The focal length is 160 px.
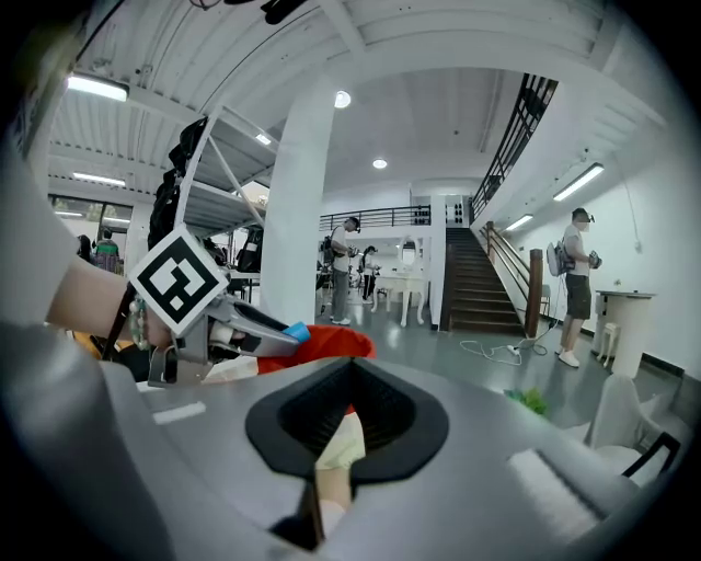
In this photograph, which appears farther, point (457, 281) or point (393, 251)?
point (393, 251)

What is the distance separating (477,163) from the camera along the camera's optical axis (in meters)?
4.725

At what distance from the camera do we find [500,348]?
1.464m

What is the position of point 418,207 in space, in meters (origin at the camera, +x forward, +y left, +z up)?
(6.295, -2.648, 2.843)

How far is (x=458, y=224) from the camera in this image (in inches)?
255.59

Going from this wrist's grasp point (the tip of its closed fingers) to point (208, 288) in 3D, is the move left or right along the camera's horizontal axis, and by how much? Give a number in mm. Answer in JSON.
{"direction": "left", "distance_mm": 117}

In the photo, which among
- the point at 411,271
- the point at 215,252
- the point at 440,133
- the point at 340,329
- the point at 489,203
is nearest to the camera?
the point at 340,329

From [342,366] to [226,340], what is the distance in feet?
0.435

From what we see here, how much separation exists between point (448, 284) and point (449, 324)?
23.51 inches

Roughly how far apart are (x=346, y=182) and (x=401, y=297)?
5.460 meters

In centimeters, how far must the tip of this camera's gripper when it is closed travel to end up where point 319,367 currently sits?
2.4

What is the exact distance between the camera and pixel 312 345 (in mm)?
316

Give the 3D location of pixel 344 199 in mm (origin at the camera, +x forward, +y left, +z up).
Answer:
(6814, 456, 3333)

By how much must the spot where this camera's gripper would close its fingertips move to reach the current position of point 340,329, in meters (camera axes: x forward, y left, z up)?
(0.215, 0.023, -0.054)

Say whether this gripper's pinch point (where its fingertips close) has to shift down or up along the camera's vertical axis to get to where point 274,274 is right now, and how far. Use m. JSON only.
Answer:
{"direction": "up", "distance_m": 0.062}

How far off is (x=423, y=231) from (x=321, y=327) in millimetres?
6378

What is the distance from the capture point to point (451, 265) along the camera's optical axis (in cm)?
214.8

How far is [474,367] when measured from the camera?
122.3cm

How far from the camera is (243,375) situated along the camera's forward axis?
364 mm

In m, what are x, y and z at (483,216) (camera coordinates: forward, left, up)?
(3.736, -3.554, 1.656)

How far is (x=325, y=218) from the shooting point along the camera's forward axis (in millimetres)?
7002

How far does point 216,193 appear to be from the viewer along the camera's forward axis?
25.33 inches

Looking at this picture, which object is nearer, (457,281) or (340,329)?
(340,329)

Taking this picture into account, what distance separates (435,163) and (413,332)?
6428 millimetres

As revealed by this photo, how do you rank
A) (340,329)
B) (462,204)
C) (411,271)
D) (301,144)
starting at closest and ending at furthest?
(340,329), (301,144), (411,271), (462,204)

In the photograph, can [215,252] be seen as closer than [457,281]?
Yes

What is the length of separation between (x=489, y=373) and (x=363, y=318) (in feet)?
6.820
